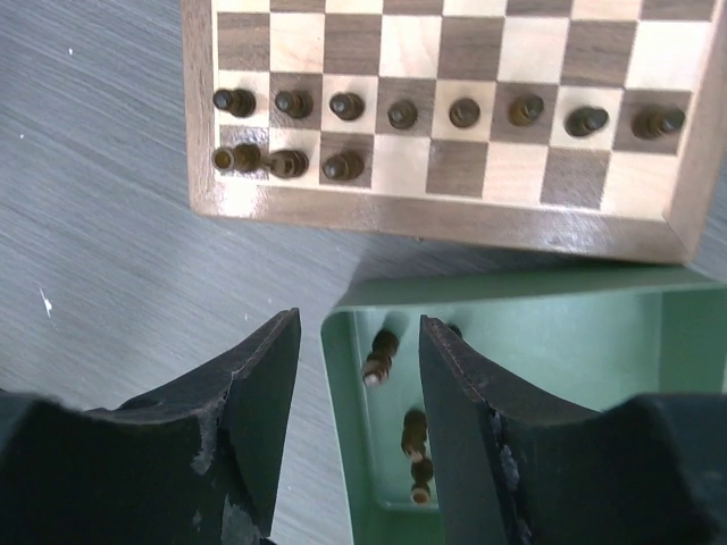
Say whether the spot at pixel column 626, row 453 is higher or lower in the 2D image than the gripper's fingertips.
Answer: lower
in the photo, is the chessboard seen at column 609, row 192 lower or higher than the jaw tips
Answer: higher
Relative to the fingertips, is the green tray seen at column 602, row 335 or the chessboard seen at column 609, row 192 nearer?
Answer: the chessboard
